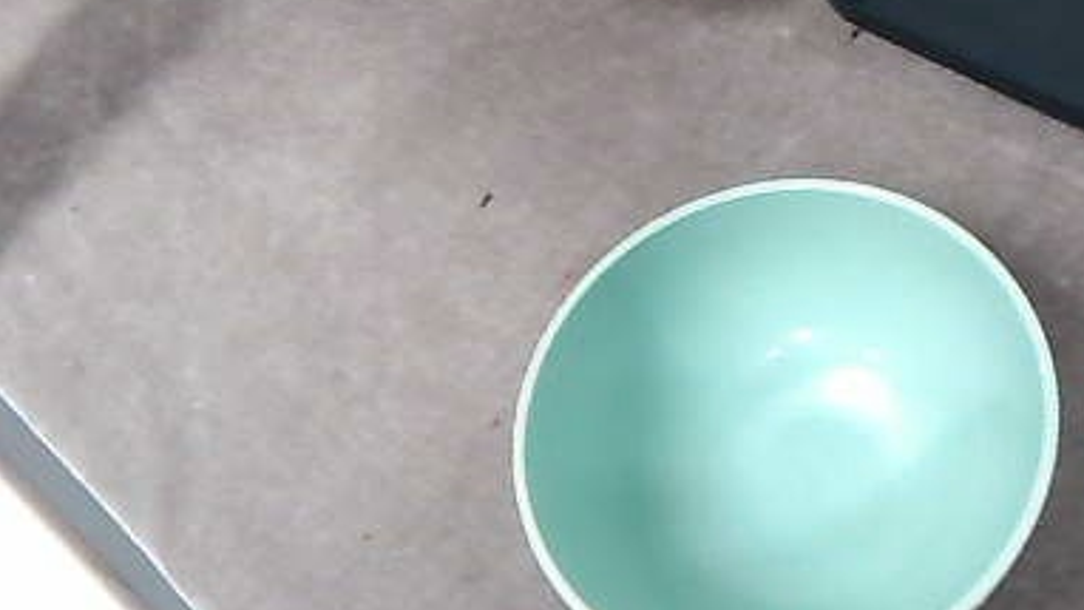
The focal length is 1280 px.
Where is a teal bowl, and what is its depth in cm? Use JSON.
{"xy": [787, 415], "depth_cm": 33.7}
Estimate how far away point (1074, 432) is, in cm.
31.1
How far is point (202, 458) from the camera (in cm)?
40.5
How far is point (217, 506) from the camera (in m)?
0.40
